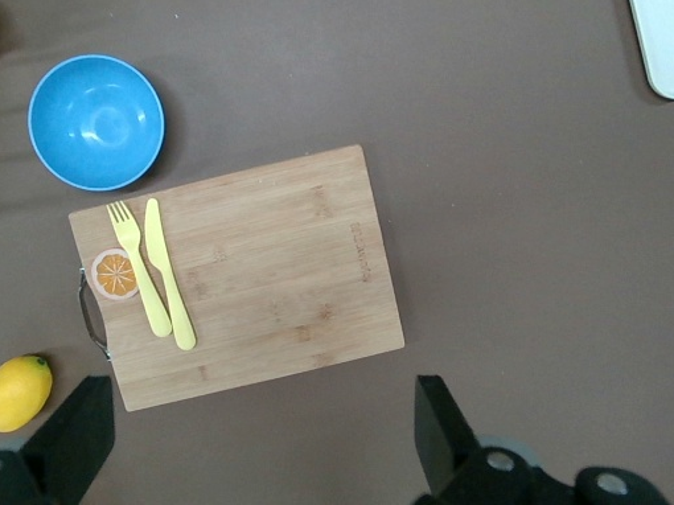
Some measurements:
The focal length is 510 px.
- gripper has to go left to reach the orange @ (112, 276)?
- Yes
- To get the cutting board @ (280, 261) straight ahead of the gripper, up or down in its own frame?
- For pointing at the cutting board @ (280, 261), the required vertical shift in the end effector's frame is down.
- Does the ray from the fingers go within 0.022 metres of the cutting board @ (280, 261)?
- No
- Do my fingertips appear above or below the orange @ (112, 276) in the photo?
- The fingertips appear below the orange @ (112, 276) in the photo.
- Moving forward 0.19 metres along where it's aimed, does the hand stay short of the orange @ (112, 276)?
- Yes
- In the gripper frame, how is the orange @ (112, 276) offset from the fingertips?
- The fingertips will meet the orange @ (112, 276) after a gripper-frame move of 19 centimetres to the left, 6 centimetres down and 39 centimetres forward.
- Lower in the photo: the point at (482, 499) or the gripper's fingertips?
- The point at (482, 499) is lower in the photo.
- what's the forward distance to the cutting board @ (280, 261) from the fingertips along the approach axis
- Projected onto the approach axis, the distance from the fingertips to the cutting board @ (280, 261) comes to 40 centimetres.
